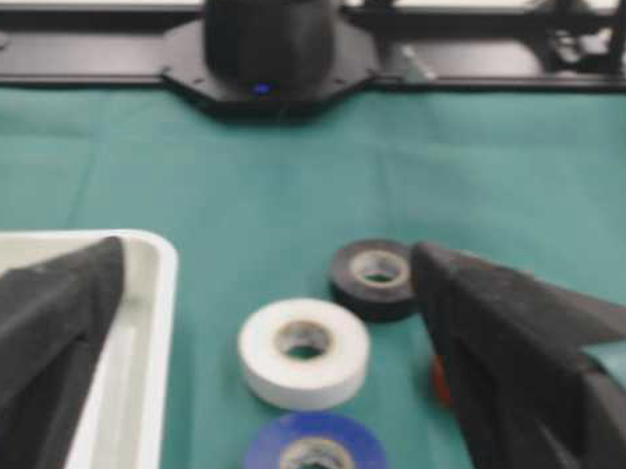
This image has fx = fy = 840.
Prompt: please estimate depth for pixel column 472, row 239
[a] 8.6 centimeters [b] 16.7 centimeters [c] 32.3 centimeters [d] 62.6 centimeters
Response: [d]

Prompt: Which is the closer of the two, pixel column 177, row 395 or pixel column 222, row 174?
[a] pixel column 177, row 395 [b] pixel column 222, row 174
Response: [a]

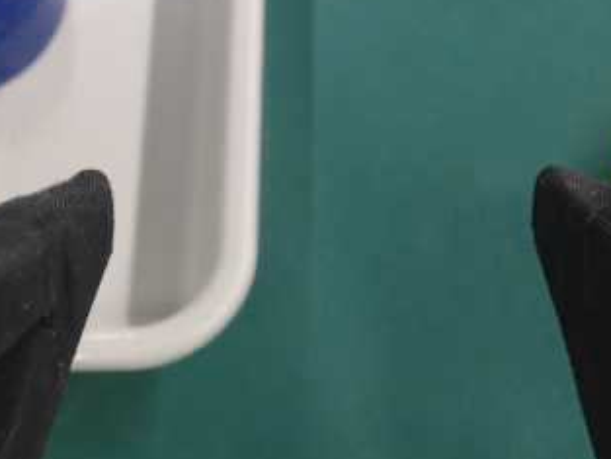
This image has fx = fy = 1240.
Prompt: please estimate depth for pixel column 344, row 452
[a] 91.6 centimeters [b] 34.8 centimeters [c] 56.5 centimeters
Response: [b]

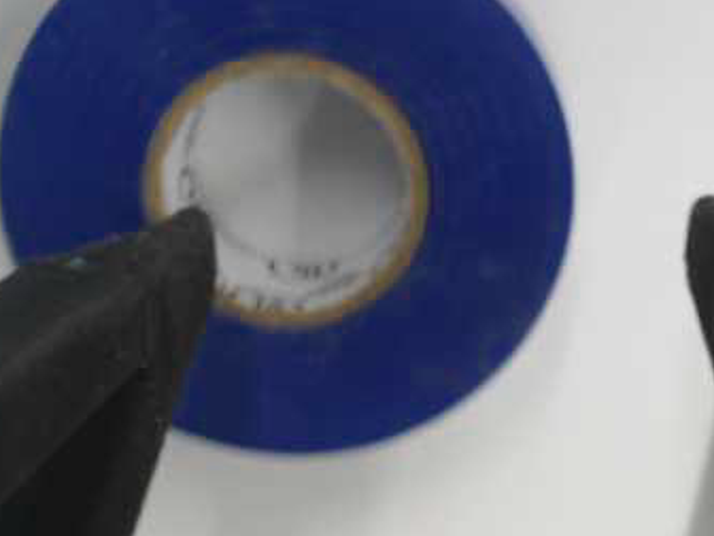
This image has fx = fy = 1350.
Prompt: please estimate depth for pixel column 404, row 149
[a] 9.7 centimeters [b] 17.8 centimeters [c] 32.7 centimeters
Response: [b]

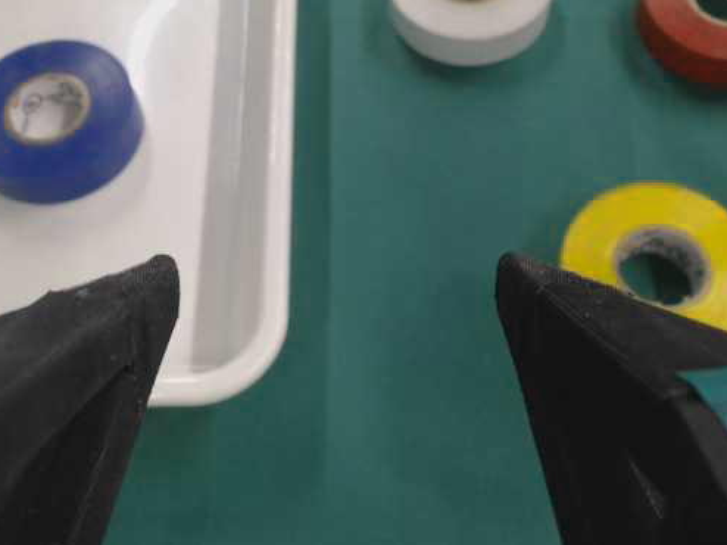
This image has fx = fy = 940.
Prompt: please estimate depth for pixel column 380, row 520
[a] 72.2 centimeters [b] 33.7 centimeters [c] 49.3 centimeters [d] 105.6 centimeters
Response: [b]

